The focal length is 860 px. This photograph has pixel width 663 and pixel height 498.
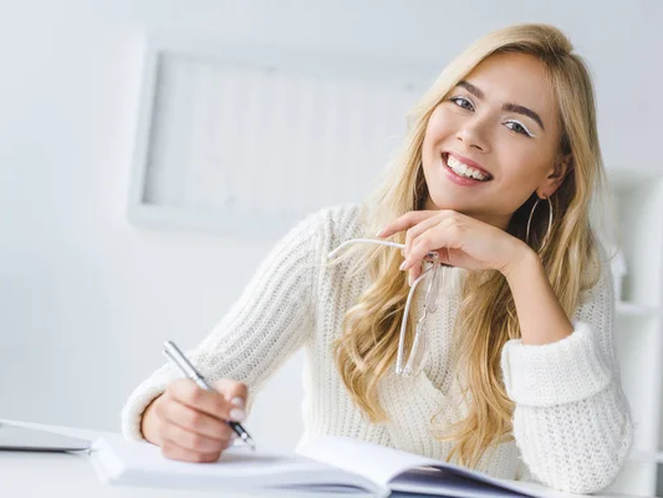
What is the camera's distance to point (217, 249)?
2394 millimetres

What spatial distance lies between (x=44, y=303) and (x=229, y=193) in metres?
0.58

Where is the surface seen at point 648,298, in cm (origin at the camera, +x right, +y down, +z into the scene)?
(86, 13, 234)

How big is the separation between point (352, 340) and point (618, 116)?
159 centimetres

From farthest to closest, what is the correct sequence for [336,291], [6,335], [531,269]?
1. [6,335]
2. [336,291]
3. [531,269]

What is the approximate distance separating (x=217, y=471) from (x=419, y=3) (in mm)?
2092

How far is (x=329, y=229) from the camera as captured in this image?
1473 mm

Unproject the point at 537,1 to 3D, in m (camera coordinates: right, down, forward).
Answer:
(0.63, -0.75, 2.63)

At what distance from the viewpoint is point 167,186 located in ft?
7.76

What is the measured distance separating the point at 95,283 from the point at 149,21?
2.49ft

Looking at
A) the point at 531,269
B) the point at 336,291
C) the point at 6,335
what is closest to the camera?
the point at 531,269

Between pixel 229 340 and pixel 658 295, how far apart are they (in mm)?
1418

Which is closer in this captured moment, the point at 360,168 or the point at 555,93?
the point at 555,93

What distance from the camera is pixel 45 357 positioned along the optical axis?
7.70ft

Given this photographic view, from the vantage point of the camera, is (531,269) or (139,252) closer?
(531,269)

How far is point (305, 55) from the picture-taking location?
2.45m

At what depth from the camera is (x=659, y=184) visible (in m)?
2.34

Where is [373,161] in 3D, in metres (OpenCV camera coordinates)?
(0.12, -0.25, 2.45)

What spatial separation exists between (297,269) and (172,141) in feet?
3.56

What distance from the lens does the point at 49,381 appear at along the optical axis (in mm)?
2346

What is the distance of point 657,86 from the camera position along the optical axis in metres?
2.66

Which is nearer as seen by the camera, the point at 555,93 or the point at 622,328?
the point at 555,93

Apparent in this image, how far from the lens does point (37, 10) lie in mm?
2432
